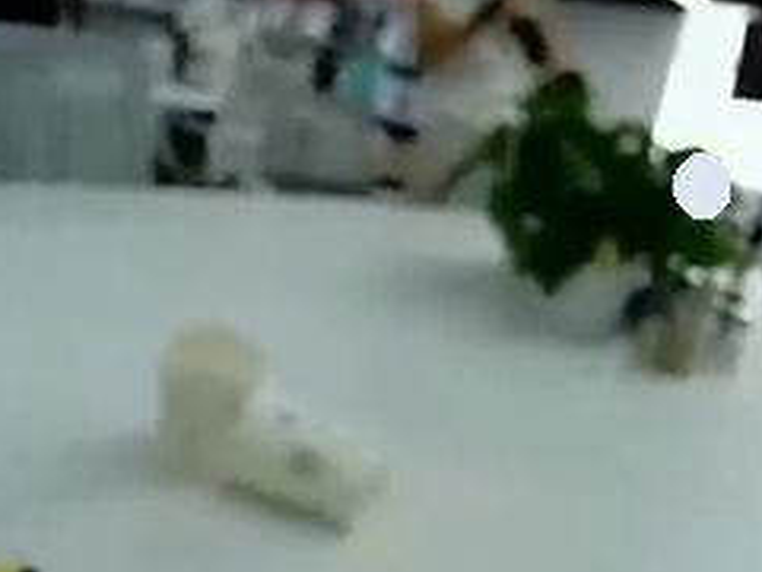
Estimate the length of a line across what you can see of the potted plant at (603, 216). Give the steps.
Actual size ≈ 30.9 cm
Edges: (523, 106), (667, 304)
Apparent size = √((667 - 523)² + (304 - 106)²) = 245 px
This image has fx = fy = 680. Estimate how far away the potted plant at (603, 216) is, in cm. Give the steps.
Distance from the camera = focal length × actual size / apparent size = 680 × 30.9 / 245 = 85.8 cm
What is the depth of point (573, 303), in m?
0.847
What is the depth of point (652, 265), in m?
0.820
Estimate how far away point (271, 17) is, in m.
4.808
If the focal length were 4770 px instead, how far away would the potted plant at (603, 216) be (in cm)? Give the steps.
Distance from the camera = focal length × actual size / apparent size = 4770 × 30.9 / 245 = 601.6 cm
